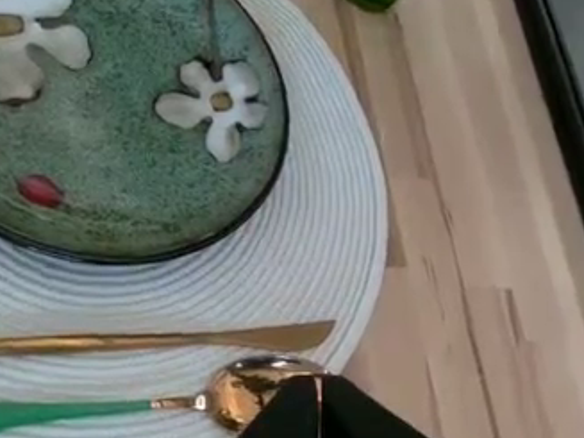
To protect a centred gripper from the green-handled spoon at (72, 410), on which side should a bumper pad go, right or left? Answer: Left
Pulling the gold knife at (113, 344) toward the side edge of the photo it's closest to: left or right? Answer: Left
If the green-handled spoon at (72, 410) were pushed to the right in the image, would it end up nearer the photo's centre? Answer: Yes
